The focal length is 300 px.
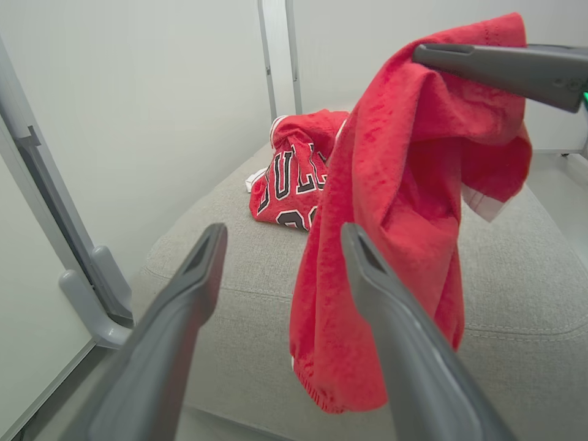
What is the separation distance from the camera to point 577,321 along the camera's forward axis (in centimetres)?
24.7

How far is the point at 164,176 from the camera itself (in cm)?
79.3

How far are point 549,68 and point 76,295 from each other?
740 mm

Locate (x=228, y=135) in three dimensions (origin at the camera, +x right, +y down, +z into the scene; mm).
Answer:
(-241, -313, 1082)

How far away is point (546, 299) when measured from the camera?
0.260 m

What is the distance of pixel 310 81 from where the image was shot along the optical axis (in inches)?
53.62

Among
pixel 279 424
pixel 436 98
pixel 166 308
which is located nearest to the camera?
pixel 166 308

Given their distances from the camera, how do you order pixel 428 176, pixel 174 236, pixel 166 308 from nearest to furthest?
pixel 166 308 < pixel 428 176 < pixel 174 236

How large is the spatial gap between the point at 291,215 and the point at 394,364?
29.5 cm

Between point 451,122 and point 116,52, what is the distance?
733mm

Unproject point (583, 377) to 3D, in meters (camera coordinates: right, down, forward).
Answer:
(0.237, 0.129, 0.235)

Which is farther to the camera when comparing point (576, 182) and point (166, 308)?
point (576, 182)

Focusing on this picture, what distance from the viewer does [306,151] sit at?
353 mm

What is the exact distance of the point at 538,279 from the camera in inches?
10.72

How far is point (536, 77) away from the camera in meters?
0.130

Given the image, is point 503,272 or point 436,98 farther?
point 503,272

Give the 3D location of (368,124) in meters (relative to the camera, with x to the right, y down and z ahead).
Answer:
(0.038, -0.049, 0.151)

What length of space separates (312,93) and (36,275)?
124.7 cm

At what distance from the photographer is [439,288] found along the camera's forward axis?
146 mm

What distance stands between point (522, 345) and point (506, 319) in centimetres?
2.3

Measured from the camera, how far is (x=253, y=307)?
0.320 meters

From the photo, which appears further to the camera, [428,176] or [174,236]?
[174,236]

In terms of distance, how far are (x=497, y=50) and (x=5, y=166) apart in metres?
0.641
